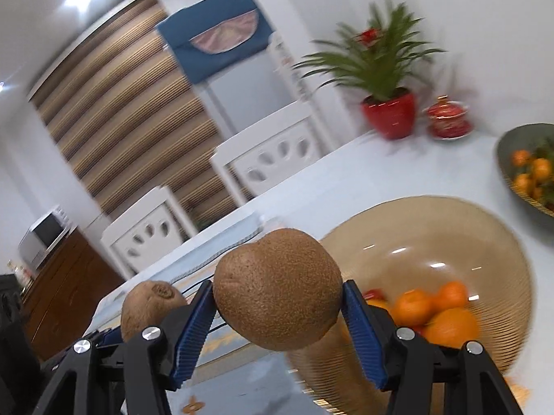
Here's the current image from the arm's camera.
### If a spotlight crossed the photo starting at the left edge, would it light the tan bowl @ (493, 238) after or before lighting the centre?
after

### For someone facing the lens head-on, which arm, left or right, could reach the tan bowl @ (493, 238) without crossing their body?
left

